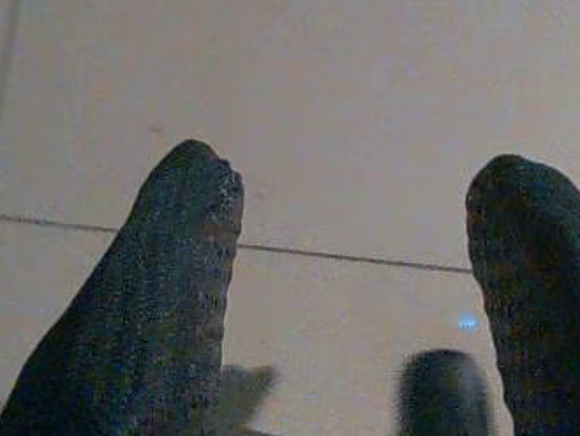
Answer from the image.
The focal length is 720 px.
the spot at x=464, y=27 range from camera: 656 millimetres
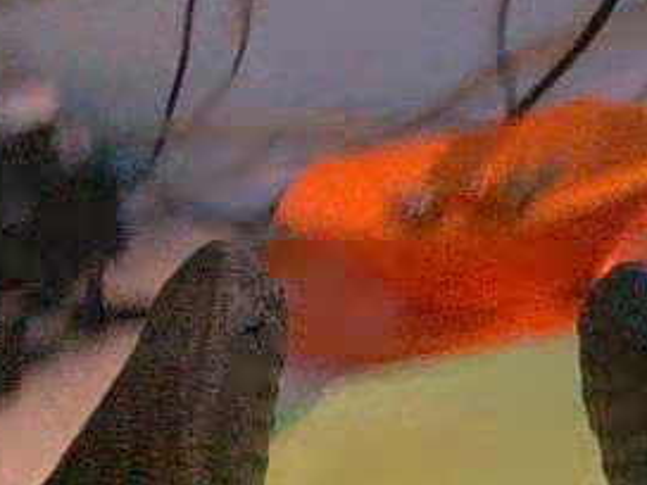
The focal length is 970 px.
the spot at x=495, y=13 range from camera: 584 millimetres
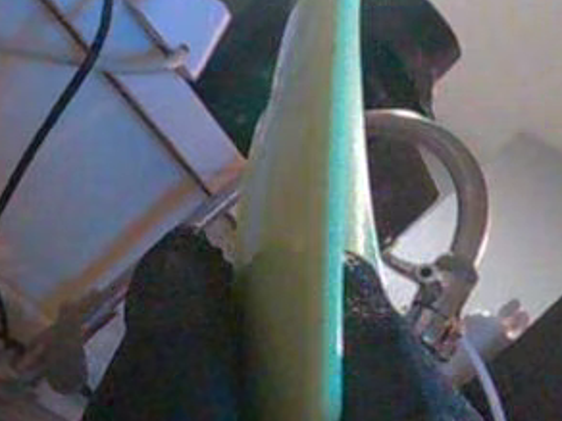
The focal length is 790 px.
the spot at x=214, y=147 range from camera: 583 millimetres
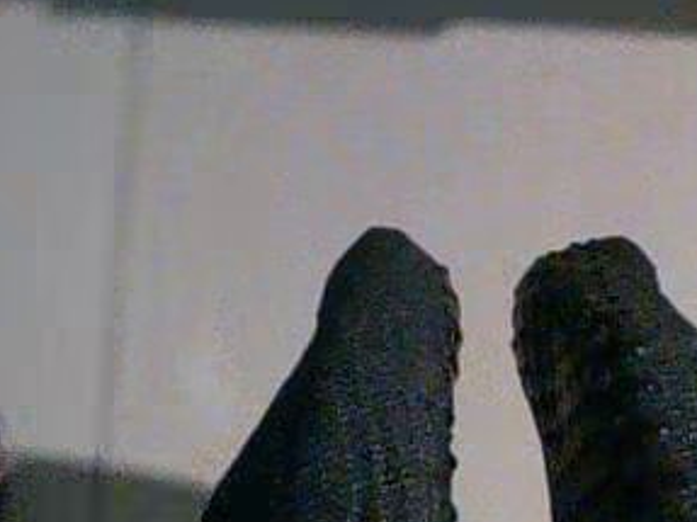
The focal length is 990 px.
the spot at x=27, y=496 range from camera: 682 millimetres
